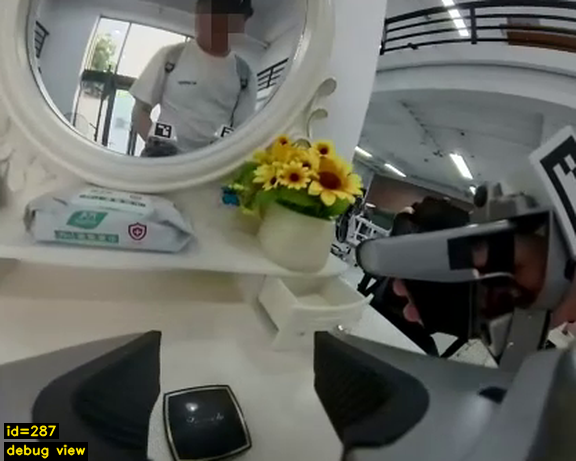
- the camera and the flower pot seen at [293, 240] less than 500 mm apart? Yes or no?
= Yes.
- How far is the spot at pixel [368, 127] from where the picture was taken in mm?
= 4042
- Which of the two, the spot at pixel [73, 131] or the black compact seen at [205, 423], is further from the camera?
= spot at pixel [73, 131]
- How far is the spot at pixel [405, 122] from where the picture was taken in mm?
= 3337
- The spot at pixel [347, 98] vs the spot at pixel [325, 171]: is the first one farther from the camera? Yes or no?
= Yes.
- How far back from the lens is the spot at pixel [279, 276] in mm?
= 291
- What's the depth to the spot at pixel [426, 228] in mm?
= 1173
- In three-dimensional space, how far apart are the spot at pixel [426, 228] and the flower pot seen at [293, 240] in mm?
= 1201
